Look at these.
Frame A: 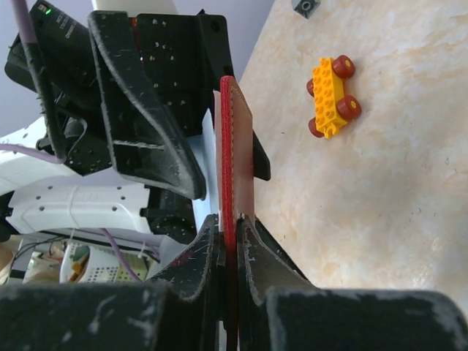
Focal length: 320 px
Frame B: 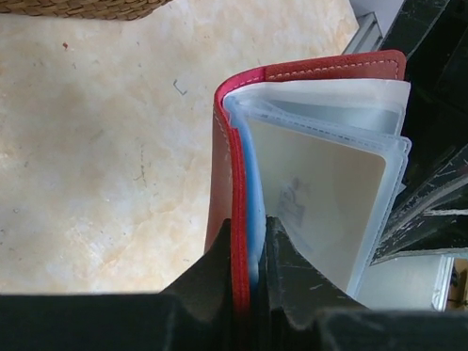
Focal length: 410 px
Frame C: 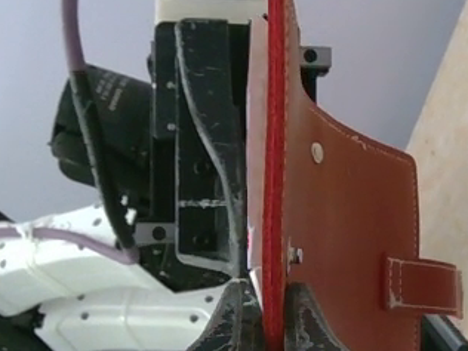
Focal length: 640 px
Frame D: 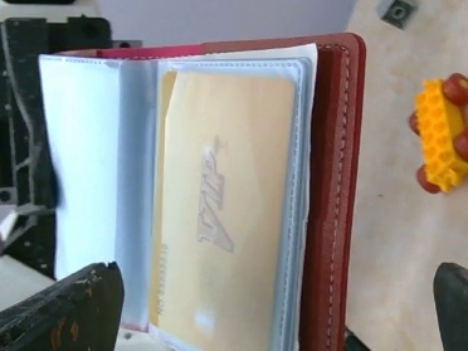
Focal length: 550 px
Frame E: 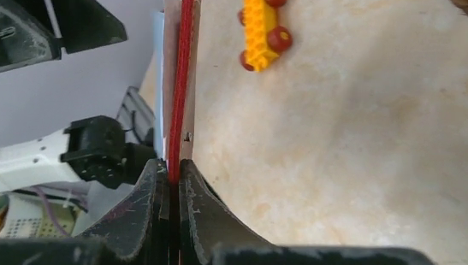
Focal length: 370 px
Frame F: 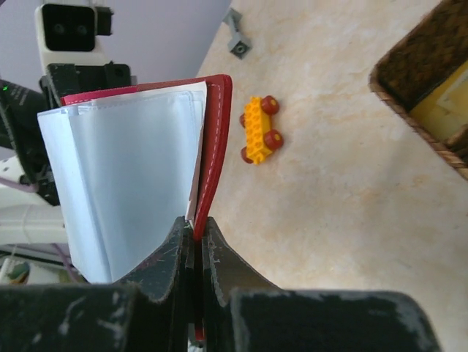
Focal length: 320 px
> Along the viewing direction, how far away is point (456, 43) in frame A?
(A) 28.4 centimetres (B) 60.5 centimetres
A
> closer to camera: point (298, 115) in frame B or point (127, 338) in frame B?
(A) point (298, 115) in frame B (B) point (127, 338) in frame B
B
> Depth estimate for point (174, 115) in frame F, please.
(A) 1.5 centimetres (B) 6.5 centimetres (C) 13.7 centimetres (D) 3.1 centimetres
C
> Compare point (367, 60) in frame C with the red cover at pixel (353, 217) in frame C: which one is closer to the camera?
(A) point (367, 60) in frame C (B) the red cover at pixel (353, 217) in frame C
B
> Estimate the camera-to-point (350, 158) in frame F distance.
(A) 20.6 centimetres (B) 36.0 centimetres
B
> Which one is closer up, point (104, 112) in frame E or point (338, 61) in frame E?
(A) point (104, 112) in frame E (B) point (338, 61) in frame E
B
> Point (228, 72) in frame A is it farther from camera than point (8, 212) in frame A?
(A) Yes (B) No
B
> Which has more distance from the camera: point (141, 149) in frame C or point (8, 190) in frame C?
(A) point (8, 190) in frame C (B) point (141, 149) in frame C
A
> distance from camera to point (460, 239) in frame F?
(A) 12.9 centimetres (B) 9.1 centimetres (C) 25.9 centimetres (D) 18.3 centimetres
C
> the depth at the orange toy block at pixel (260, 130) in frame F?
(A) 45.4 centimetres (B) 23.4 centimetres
A
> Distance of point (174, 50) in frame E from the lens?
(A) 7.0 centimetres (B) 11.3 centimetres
B
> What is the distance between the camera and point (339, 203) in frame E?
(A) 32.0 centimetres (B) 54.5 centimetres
A
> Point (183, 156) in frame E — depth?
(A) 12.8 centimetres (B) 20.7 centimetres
A
